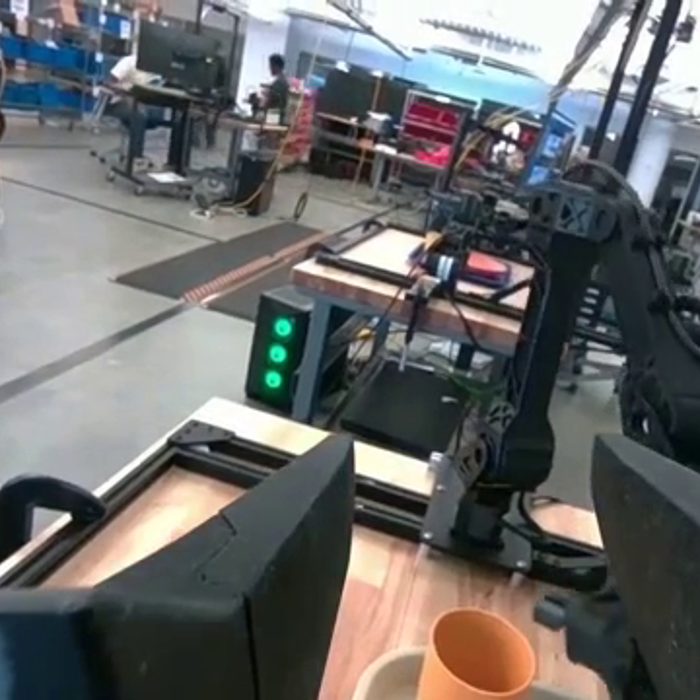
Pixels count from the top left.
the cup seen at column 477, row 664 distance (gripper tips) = 415 millimetres
